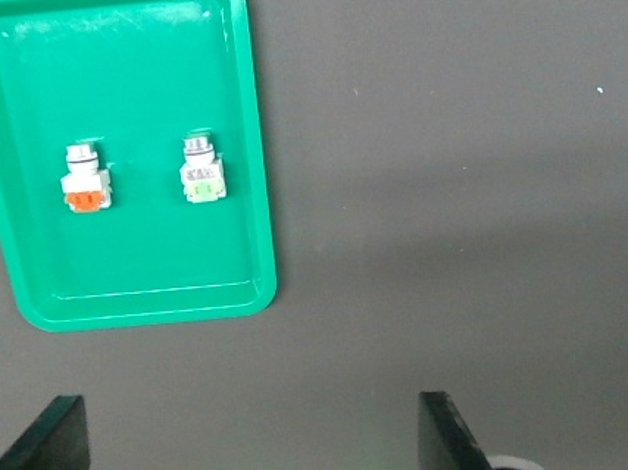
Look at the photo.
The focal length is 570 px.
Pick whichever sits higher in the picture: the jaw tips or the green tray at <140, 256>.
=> the green tray at <140, 256>
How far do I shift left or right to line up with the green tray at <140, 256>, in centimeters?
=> left by 14.6 cm
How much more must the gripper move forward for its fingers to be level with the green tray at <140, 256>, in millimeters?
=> about 425 mm
